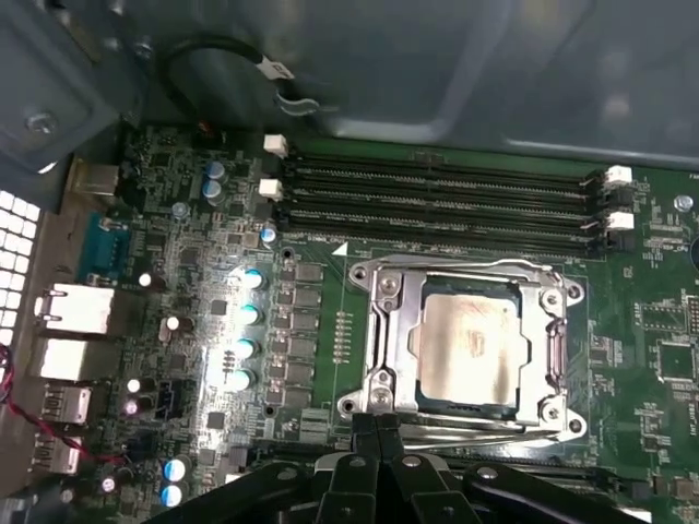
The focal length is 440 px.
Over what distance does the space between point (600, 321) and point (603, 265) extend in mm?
25

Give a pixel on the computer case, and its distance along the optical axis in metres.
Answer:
(492, 67), 0.148 metres

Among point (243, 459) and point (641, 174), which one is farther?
point (641, 174)

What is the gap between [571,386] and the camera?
0.595 ft

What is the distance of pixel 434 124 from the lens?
0.627ft

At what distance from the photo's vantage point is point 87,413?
0.532ft

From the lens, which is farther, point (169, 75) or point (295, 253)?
point (295, 253)

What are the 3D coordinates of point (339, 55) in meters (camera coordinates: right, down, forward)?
(-0.003, -0.075, 0.153)

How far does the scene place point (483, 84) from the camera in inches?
6.20

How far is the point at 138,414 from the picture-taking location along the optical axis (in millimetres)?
175

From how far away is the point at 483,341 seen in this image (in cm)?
17.6

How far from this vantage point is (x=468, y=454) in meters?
0.174

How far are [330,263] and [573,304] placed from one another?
0.353 ft

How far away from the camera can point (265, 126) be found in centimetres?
19.7

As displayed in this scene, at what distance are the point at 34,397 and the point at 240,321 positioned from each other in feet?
0.255

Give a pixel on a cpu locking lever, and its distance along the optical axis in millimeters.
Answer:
(496, 440), 175 millimeters

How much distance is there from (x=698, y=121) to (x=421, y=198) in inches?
4.36

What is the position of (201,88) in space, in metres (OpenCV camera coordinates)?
(-0.058, -0.071, 0.172)

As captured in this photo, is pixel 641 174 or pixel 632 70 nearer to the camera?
pixel 632 70

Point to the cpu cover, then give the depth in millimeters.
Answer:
(384, 328), 180 millimeters
